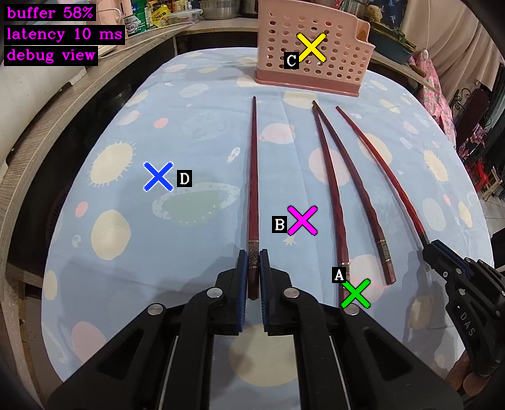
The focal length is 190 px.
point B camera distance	15 cm.
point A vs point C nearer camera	Point A.
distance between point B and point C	25 cm.
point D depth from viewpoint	17 cm.
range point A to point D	20 cm.
